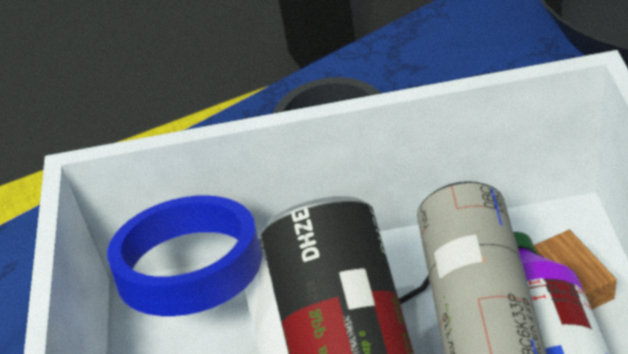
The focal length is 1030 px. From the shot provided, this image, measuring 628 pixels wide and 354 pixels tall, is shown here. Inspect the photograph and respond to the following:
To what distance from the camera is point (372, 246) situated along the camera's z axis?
557 millimetres

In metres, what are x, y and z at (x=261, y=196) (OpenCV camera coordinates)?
(-0.036, 0.013, 0.707)

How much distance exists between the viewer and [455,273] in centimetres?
56.8

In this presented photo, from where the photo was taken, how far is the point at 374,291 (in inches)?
21.36

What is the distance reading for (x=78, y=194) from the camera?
686mm

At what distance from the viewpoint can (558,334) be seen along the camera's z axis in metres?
0.582

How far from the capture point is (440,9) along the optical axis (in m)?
0.935

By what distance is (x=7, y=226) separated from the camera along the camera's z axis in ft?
2.647

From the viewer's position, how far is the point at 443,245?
1.912ft

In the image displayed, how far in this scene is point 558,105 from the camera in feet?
2.243

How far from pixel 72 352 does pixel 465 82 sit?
0.300 meters

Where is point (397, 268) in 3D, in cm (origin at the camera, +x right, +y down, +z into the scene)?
(5.8, 6.3, 71.9)

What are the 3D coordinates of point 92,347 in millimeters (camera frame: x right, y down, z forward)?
(-143, 110, 662)
